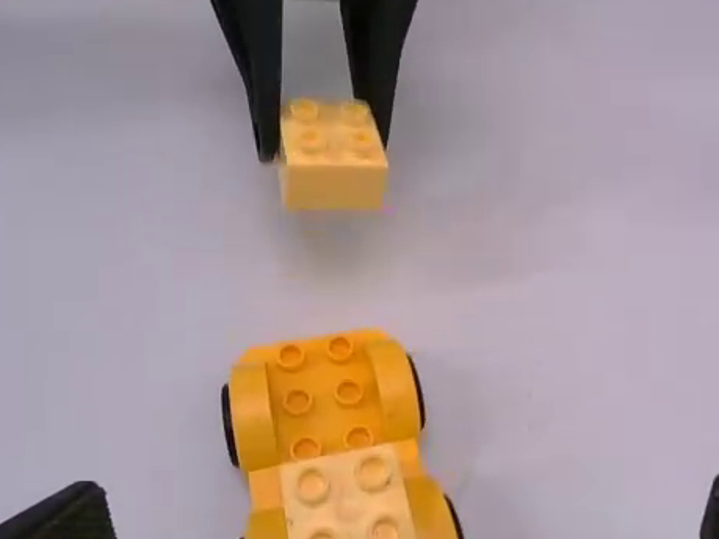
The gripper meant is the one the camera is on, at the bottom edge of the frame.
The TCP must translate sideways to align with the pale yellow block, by 2 centimetres left.
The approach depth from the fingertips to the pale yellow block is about 11 centimetres.
